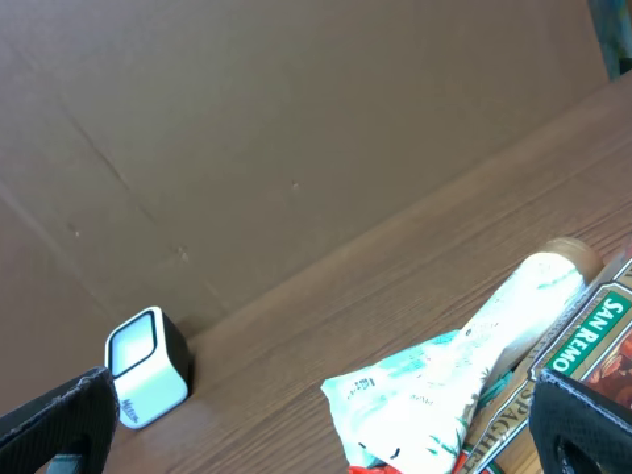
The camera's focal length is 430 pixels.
Order the teal-and-white pouch at pixel (470,362) and the spot at pixel (404,166) by distance to the camera: which is closest?
the teal-and-white pouch at pixel (470,362)
From where this photo was taken, how far away is the spot at pixel (396,157)? A rough figure will do. Don't use digits.
sixty centimetres
Would you say the spot at pixel (169,24) is behind the spot at pixel (614,53), depth-wise, from the camera's view? True or false?
false
Any idea how far the spot at pixel (556,169) is from the spot at pixel (169,24)? A rough figure will do. Don't use digits.
forty-nine centimetres
distance camera the spot at pixel (497,188)
A rough figure will do. Don't use digits.
fifty-two centimetres
What is the distance between the camera and the spot at pixel (551,320)? A rough figure will do. Don't use digits.
twenty-seven centimetres
Compute the depth of the spot at pixel (556,169) in camera coordinates. A rough figure will do. Don't use digits.
forty-nine centimetres
distance from the spot at pixel (614,53) to the teal-and-white pouch at pixel (470,362)? A rough figure will do. Don't use digits.
sixty centimetres
